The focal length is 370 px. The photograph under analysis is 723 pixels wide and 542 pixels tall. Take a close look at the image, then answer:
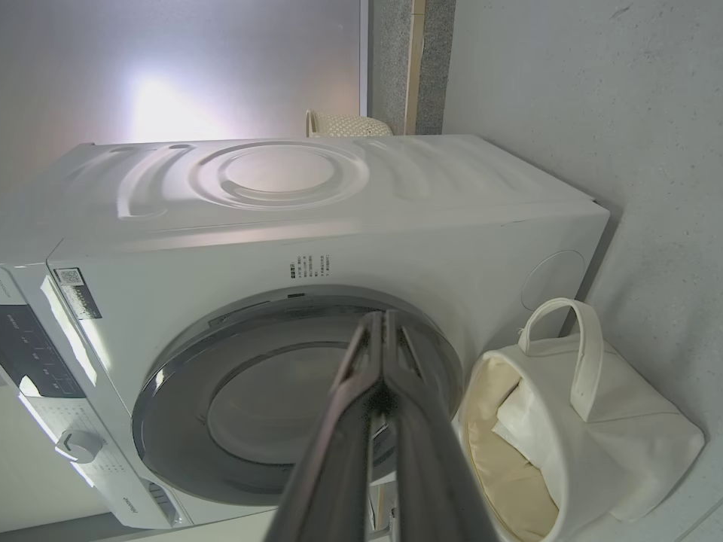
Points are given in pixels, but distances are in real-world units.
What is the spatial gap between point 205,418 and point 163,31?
3.109 ft

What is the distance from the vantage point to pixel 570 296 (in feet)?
1.717

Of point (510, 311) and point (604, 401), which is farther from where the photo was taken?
point (510, 311)

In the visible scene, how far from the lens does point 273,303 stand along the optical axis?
0.405 m

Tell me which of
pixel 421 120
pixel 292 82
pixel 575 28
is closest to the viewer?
pixel 575 28

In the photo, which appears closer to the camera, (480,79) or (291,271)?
(291,271)

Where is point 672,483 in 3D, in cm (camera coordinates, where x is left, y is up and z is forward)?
(-36.4, -25.0, 39.8)

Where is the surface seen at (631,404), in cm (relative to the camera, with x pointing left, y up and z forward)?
(-31.2, -15.5, 40.3)

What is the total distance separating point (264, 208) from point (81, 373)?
271mm

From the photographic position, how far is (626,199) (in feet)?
1.525

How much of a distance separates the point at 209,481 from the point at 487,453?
1.430ft

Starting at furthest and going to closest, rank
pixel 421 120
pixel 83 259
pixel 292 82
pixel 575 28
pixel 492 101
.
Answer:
pixel 292 82 → pixel 421 120 → pixel 492 101 → pixel 575 28 → pixel 83 259

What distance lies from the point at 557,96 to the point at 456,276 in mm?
349

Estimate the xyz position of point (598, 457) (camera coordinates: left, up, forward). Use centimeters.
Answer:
(-25.0, -19.8, 37.2)

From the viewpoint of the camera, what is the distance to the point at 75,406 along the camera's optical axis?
447mm

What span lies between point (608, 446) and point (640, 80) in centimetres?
43.6

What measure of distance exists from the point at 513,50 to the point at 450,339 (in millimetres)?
522

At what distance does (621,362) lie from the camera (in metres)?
0.461

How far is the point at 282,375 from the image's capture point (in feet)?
1.751

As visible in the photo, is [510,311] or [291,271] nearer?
[291,271]

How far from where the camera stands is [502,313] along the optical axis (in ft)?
1.673

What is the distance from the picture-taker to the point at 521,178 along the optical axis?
54.9 centimetres

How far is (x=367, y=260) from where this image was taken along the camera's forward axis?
41.7 cm
